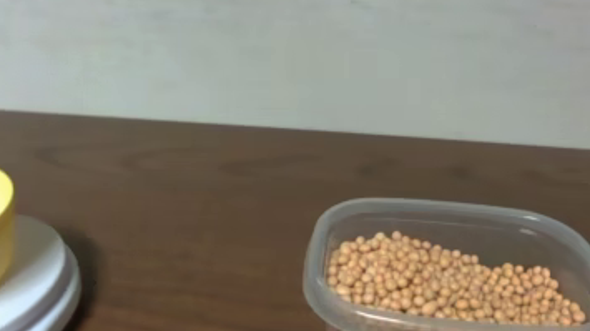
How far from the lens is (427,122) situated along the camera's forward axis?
0.599m

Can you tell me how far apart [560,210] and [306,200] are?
0.746 ft

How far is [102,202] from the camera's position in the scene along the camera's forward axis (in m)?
0.483

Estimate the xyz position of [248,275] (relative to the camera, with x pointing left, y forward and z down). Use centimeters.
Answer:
(3.3, 38.8, 8.0)

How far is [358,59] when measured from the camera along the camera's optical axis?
57.9 centimetres

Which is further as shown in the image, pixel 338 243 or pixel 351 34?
pixel 351 34

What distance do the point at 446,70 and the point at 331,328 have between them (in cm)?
38.0

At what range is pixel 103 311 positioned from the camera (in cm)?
35.5

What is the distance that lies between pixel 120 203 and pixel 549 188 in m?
0.396

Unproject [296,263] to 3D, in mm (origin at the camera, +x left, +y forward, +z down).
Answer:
(-2, 401, 74)

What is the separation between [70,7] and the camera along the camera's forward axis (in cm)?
59.6

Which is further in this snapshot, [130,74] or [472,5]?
[130,74]

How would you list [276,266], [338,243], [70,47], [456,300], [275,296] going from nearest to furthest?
[456,300] → [338,243] → [275,296] → [276,266] → [70,47]

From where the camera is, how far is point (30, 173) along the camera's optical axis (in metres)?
0.528

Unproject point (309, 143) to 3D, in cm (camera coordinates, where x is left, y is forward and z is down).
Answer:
(-1.7, 59.1, -2.2)

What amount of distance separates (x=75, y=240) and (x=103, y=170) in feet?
0.391

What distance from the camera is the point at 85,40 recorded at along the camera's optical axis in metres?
0.610

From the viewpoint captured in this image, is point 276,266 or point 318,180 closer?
point 276,266

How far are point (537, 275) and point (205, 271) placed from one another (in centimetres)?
22.5

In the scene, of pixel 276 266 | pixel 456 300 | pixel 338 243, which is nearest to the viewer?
pixel 456 300

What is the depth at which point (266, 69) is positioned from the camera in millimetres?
597

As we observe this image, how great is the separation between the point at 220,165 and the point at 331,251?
0.258 m

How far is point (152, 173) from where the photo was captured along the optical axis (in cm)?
52.8
